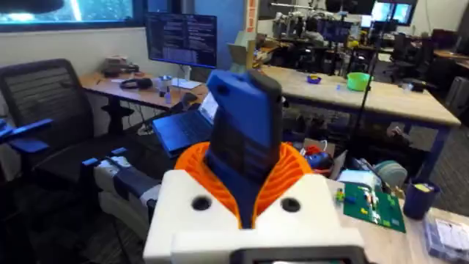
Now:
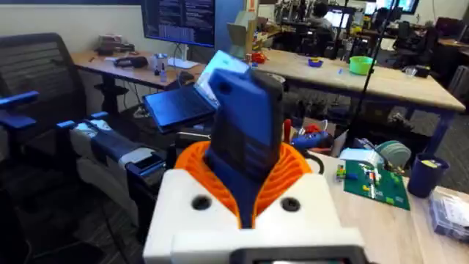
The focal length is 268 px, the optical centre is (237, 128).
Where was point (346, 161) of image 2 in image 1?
[345, 184]
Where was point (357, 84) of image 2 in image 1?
[356, 101]
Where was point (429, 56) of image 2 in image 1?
[426, 68]
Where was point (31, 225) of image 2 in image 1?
[40, 246]
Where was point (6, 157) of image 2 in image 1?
[14, 177]
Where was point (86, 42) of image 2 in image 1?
[94, 65]
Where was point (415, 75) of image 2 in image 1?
[412, 90]
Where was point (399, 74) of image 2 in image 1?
[396, 89]
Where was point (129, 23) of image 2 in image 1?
[134, 45]
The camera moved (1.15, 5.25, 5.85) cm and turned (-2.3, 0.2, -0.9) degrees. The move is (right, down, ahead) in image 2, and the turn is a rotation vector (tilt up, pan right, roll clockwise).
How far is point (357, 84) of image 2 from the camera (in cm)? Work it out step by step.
Same point in image 1: (356, 101)
Lens distortion: small
Corrected for the turn = (356, 101) rotated by (2.3, -0.2, 0.9) degrees = (356, 92)
Parallax in y = 92 - 84 = 8 px, too small to triangulate
Estimated depth ≈ 206.2 cm
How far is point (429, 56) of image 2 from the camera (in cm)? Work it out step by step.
Same point in image 1: (426, 68)
Lens distortion: small
Corrected for the turn = (426, 68) rotated by (2.3, -0.2, 0.9) degrees = (427, 60)
Parallax in y = 60 - 56 = 4 px, too small to triangulate
Estimated depth ≈ 506.2 cm
